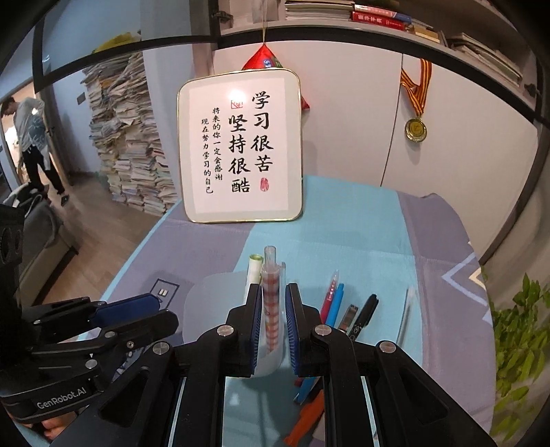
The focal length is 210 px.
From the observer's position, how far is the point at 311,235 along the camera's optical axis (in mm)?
311

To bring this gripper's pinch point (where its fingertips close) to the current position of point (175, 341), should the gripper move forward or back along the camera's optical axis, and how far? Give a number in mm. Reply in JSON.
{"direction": "forward", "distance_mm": 72}

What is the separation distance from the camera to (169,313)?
0.12 m

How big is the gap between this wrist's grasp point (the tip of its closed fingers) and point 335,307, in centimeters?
12.1

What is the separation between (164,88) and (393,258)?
763 mm

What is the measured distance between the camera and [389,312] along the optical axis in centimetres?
21.6

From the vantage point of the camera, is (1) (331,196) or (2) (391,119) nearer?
(1) (331,196)

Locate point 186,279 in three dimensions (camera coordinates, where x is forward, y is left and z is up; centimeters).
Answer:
(26.3, 11.6, -6.0)

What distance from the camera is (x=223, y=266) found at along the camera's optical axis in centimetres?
27.8

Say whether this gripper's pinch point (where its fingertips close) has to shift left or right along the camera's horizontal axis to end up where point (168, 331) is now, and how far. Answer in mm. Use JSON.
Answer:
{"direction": "left", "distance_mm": 71}

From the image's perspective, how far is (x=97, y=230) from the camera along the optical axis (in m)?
1.14

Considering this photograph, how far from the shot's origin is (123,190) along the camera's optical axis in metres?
1.19

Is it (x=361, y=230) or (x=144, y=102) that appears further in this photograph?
(x=144, y=102)

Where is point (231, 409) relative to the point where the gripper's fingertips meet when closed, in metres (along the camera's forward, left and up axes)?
(0.022, 0.042, -0.132)

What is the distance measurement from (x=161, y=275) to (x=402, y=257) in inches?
13.69

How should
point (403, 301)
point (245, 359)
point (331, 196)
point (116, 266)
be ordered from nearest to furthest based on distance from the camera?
point (245, 359)
point (403, 301)
point (331, 196)
point (116, 266)

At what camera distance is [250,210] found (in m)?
0.33

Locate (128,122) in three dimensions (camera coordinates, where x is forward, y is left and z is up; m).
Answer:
(0.761, 0.722, 0.559)

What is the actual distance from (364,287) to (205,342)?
0.22 m

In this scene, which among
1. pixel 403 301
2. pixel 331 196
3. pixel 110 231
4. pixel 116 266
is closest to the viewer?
pixel 403 301

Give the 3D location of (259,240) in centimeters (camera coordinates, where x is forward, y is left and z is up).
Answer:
(30.8, 2.1, -0.9)

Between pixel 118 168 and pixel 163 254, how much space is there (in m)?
1.24

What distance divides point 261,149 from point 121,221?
135.7cm

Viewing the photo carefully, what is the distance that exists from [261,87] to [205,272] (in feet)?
0.92

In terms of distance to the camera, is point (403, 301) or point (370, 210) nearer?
point (403, 301)

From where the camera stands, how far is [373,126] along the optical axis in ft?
1.50

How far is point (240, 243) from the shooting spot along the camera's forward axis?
30.6 cm
